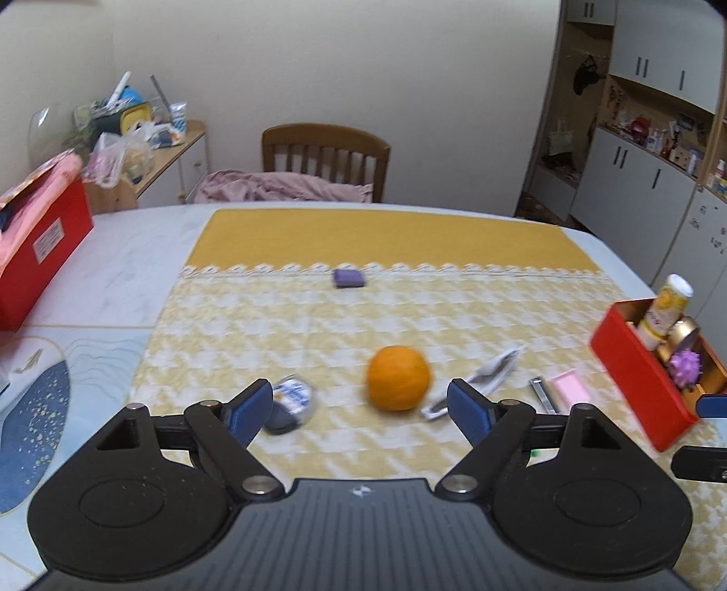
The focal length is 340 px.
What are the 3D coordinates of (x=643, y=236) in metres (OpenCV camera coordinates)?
(1.891, -0.446, 1.658)

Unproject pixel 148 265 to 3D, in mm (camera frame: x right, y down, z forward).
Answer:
(-295, -53, 408)

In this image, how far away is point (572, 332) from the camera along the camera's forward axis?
380 millimetres

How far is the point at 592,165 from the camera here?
2029 millimetres

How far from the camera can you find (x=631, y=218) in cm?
174.2

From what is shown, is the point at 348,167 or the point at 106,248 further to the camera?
the point at 348,167

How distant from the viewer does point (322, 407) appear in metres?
0.28

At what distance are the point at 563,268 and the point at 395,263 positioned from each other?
298 millimetres

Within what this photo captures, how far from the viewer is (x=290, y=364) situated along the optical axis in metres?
0.31

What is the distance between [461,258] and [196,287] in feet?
1.19

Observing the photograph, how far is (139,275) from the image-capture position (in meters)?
0.39

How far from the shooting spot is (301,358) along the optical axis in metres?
0.32

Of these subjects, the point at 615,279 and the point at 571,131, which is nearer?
the point at 615,279

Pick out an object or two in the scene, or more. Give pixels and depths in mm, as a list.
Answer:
- small dark round tin (291, 402): 259 mm

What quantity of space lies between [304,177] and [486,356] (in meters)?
0.83

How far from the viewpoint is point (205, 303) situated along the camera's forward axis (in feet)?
1.18

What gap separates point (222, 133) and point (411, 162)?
0.71 m

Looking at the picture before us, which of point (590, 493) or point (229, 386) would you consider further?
point (229, 386)
